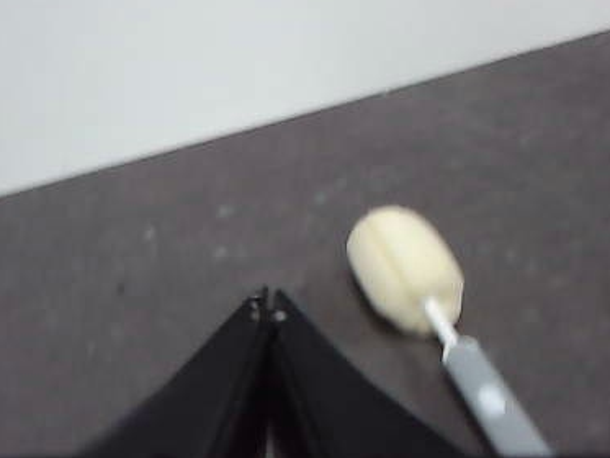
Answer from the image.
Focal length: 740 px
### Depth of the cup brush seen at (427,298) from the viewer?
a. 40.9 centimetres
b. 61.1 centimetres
a

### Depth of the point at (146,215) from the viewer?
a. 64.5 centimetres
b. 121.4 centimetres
a

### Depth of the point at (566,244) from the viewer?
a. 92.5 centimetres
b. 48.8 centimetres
b

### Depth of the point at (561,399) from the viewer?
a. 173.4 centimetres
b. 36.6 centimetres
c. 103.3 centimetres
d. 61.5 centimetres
b

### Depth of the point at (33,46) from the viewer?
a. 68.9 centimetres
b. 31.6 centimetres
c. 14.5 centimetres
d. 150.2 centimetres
a

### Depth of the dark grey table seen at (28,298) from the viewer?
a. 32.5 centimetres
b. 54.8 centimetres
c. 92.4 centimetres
b

